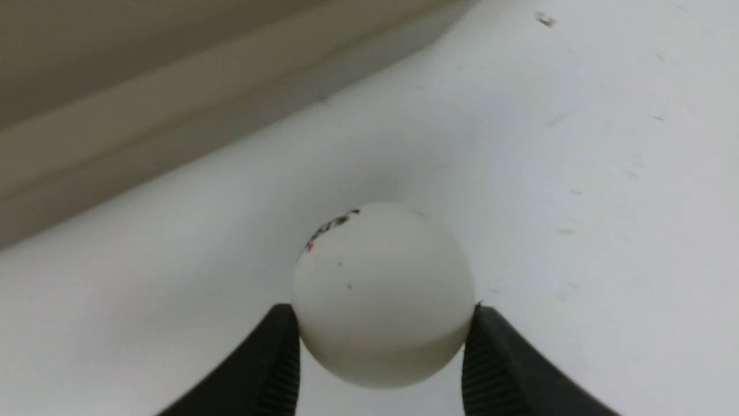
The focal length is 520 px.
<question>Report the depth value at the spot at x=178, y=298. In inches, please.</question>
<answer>7.2 inches.</answer>
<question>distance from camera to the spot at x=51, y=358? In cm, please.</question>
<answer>16.7 centimeters.</answer>
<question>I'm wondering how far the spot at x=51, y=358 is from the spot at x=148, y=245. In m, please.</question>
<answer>0.046 meters.</answer>
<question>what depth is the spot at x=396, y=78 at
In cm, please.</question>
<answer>24.6 centimeters.</answer>
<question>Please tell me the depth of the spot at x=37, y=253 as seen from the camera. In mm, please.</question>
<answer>177 millimeters.</answer>
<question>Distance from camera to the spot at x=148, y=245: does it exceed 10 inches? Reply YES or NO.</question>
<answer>NO.</answer>
